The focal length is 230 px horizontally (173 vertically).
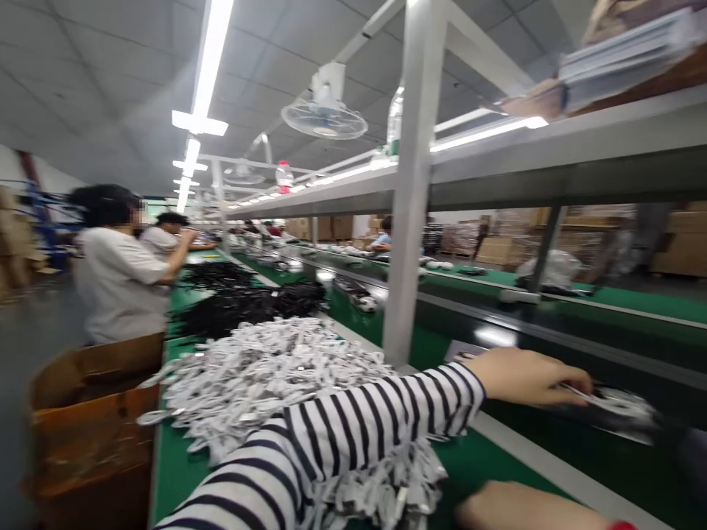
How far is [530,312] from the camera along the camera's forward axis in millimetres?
1034

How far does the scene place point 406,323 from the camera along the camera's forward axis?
42.8 cm

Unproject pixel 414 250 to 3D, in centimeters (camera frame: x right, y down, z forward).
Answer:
(10.0, -3.2, 37.6)

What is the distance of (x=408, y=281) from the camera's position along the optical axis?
392 millimetres

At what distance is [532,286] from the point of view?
0.945 m

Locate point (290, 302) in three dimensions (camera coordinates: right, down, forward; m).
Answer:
(-0.189, 0.149, 0.706)

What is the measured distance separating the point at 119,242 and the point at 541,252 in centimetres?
165.5

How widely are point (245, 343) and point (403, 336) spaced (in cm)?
31.9

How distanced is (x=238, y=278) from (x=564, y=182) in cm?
145.0

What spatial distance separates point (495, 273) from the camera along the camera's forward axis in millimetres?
1184

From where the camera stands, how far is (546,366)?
0.252m

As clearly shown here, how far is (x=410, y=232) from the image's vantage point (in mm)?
366

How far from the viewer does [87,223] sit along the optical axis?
105.0 centimetres

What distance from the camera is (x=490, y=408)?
0.347 metres

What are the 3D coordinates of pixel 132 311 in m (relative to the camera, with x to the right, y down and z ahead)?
(-0.955, 0.268, 1.018)
